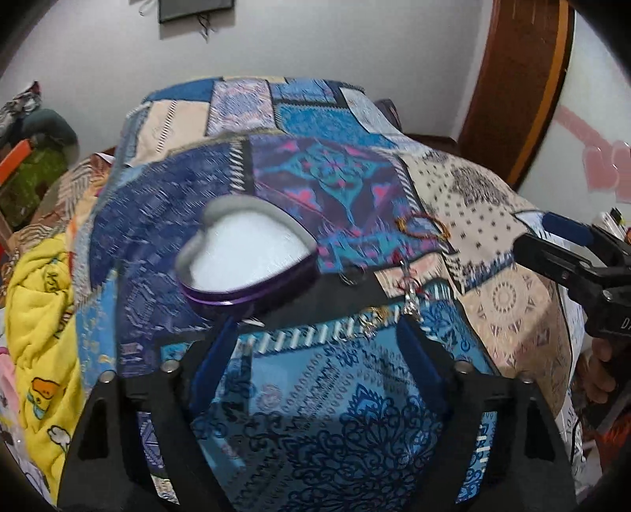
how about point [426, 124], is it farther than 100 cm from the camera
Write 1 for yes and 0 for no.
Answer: 1
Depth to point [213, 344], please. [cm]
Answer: Depth: 8.3 cm.
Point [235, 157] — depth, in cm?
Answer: 25.5 cm from the camera.
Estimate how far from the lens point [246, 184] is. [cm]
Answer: Its depth is about 24.0 cm.
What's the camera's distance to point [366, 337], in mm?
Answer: About 159 mm.
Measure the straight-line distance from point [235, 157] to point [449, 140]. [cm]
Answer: It comes to 229.2 cm.
